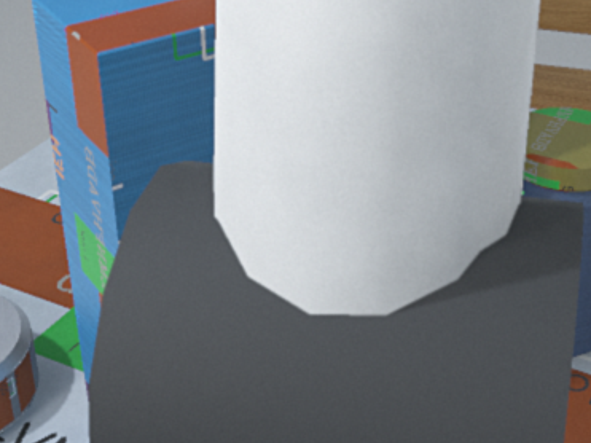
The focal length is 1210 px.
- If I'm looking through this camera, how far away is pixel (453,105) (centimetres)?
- 26.1 cm
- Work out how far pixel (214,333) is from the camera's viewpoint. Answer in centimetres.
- 28.0 cm
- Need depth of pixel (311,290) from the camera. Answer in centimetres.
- 27.4 cm
